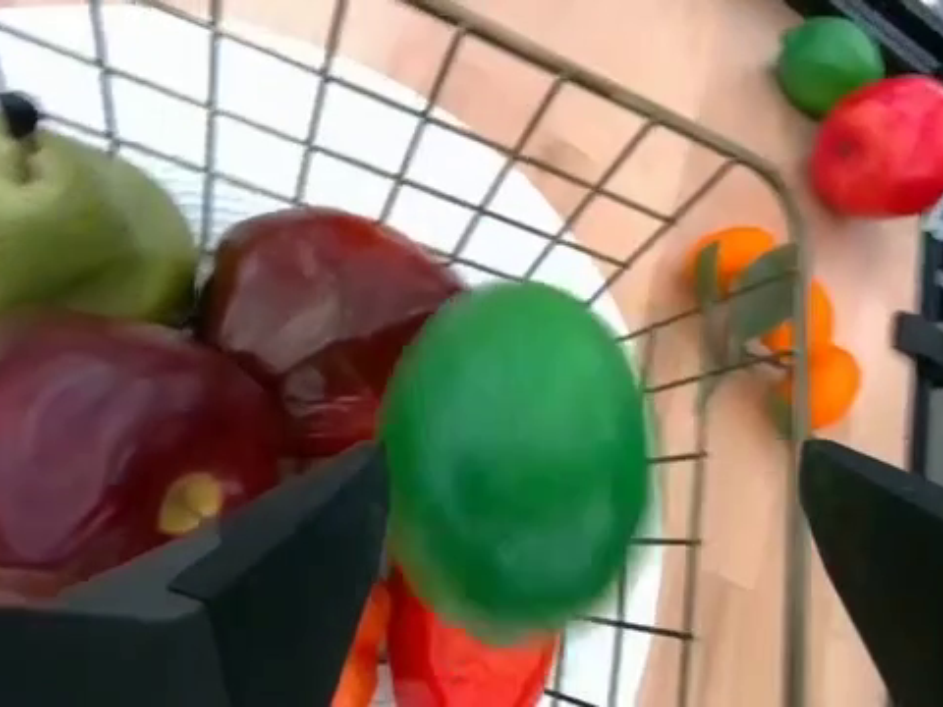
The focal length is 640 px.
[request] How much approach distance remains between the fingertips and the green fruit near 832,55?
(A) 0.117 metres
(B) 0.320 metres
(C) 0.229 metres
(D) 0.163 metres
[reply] B
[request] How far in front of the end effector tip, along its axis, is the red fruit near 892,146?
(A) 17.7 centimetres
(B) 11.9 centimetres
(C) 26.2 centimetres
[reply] C
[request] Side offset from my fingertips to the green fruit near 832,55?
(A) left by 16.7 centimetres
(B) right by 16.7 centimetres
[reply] B
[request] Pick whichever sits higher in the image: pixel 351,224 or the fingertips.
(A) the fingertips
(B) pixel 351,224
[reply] B
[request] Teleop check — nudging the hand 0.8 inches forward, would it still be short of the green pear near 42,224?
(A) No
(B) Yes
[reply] B
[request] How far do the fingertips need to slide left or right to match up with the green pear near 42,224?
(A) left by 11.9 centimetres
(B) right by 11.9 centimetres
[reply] A
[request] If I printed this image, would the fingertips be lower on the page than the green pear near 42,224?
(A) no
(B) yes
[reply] B
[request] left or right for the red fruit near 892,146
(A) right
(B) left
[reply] A
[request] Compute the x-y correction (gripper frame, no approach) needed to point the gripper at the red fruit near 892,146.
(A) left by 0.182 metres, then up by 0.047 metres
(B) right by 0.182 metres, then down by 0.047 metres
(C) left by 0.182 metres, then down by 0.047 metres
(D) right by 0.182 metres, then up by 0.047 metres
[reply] D
